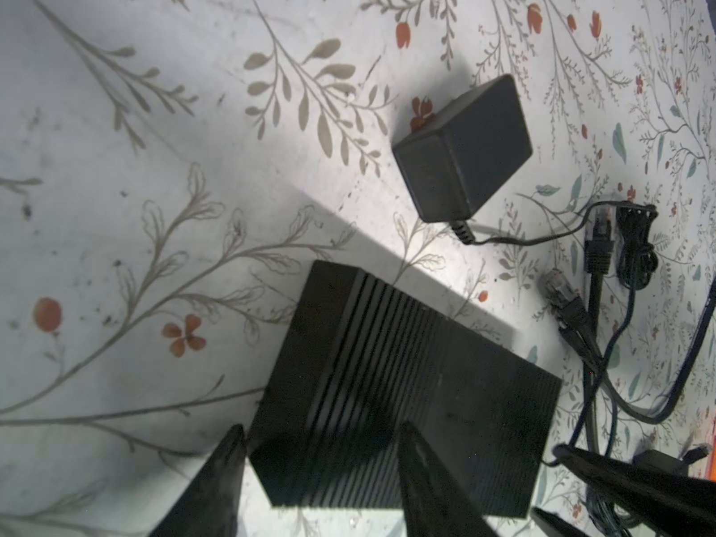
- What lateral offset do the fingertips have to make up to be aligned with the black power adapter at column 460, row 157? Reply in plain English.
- Measured left/right from the fingertips, the black power adapter at column 460, row 157 sits 5.1 cm right.
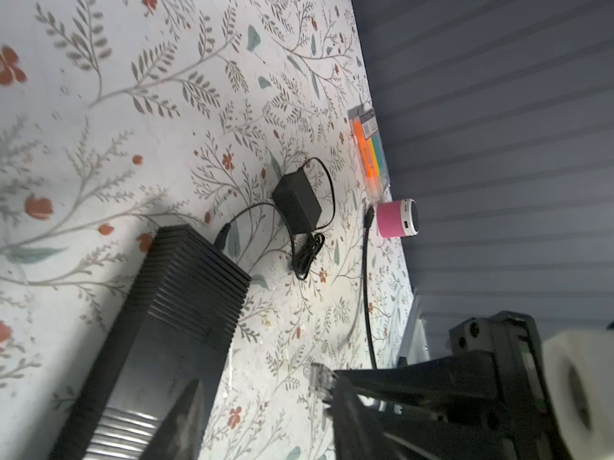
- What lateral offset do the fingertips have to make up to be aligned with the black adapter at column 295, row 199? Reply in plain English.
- Measured left/right from the fingertips, the black adapter at column 295, row 199 sits 3.0 cm right.
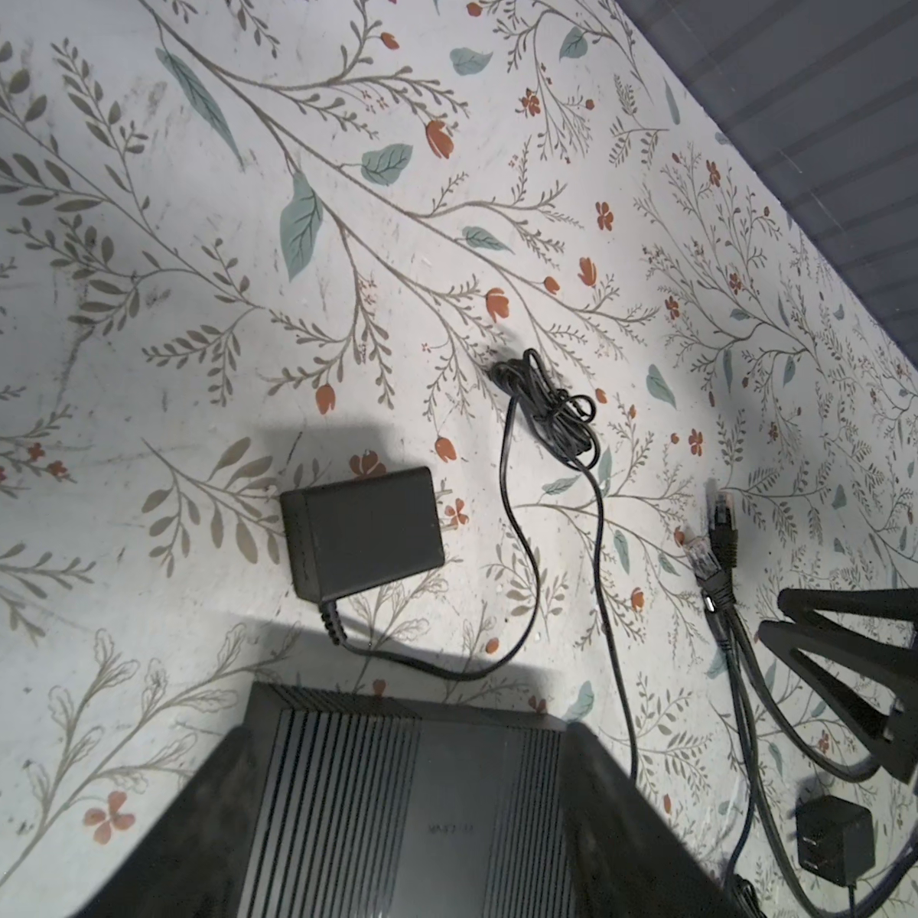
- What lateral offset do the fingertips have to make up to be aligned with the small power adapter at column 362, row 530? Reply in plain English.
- Measured left/right from the fingertips, the small power adapter at column 362, row 530 sits 1.3 cm left.
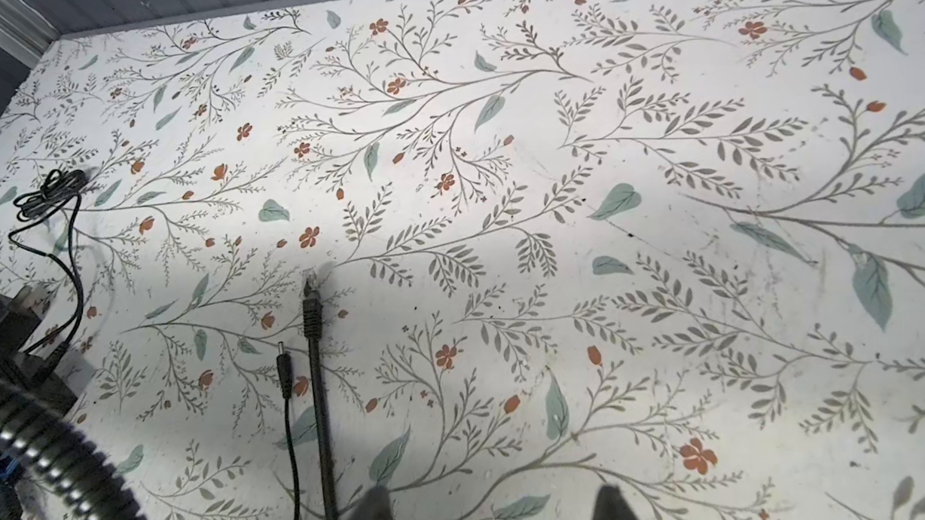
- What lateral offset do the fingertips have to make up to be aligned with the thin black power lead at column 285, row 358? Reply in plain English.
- Measured left/right from the fingertips, the thin black power lead at column 285, row 358 sits 12.8 cm left.
